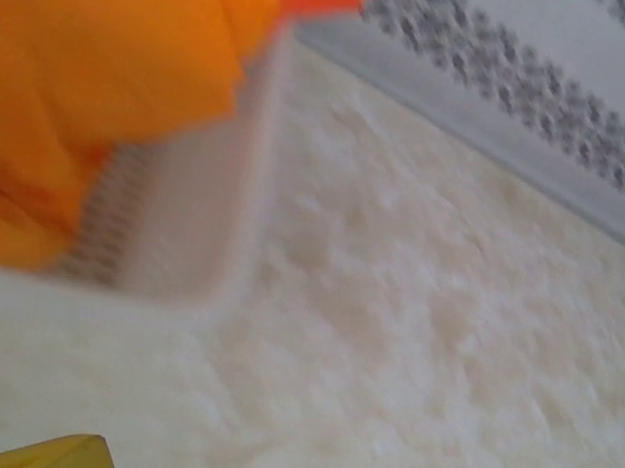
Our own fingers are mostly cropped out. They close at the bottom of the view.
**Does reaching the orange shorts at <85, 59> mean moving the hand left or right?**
left

